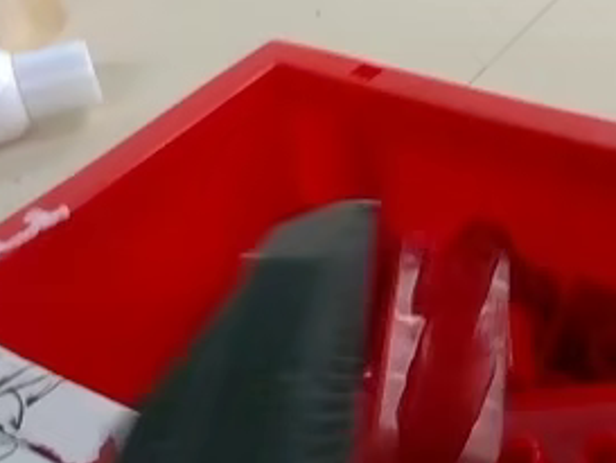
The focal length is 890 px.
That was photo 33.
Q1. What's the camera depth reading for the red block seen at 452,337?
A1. About 197 mm.

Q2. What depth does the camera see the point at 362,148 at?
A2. About 251 mm.

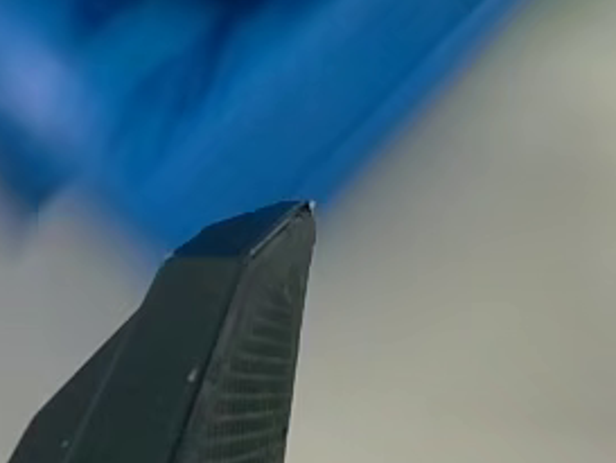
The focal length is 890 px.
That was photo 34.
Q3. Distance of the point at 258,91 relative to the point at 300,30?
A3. About 16 mm.

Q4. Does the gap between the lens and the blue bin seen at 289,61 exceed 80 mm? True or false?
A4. True.

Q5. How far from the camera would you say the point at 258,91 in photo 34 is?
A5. About 154 mm.

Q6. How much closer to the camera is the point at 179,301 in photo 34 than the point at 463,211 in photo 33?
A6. 166 mm.

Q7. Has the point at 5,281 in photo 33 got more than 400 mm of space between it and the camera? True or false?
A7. False.

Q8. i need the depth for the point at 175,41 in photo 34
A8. About 215 mm.

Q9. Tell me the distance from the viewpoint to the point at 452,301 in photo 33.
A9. About 204 mm.

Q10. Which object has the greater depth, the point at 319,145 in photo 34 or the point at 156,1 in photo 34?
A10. The point at 156,1 in photo 34.

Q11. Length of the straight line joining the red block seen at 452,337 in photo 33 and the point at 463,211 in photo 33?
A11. About 55 mm.

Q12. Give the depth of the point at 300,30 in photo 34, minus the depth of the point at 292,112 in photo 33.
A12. -97 mm.

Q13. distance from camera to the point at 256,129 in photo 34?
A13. About 152 mm.

